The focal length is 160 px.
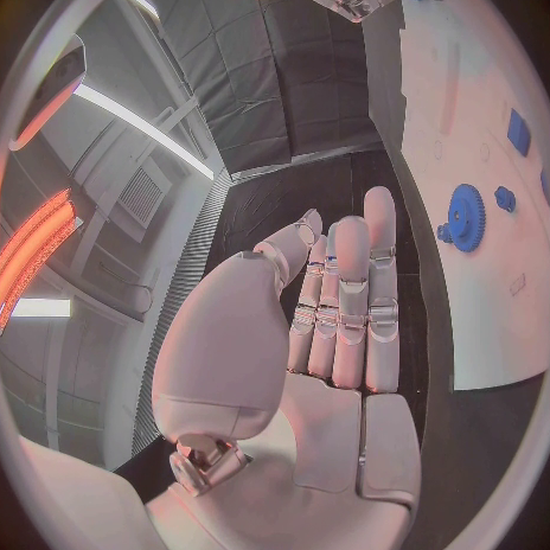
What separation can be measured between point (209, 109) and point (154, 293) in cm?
142.4

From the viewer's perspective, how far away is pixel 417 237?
0.235 meters

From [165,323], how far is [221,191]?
1137 mm

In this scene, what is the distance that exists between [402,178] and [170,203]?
2.183 meters

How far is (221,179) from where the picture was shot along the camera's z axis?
1.639m

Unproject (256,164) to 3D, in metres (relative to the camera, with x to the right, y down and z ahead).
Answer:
(-0.157, -0.759, 1.252)

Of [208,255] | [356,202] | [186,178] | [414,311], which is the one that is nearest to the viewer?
[414,311]

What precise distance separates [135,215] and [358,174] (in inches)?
81.44

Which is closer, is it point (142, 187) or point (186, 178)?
point (142, 187)

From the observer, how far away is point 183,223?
5.228 feet

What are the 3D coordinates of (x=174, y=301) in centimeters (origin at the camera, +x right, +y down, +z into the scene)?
(-85.5, 17.8, 121.2)

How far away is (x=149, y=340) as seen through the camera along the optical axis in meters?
1.173

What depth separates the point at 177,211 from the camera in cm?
171.2

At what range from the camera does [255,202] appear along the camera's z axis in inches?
46.37

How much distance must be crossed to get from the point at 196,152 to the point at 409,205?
2777 mm

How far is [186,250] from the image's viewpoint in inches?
55.00

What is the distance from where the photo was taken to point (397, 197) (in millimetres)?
703

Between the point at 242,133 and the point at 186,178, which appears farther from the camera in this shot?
the point at 186,178

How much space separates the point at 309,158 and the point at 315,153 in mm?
57

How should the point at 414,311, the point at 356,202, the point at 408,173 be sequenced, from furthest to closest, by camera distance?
the point at 356,202 → the point at 414,311 → the point at 408,173

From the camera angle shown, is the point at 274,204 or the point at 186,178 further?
the point at 186,178

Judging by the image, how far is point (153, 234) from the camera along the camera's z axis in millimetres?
1513

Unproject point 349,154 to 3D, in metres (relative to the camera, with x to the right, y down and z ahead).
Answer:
(0.518, -0.682, 0.948)
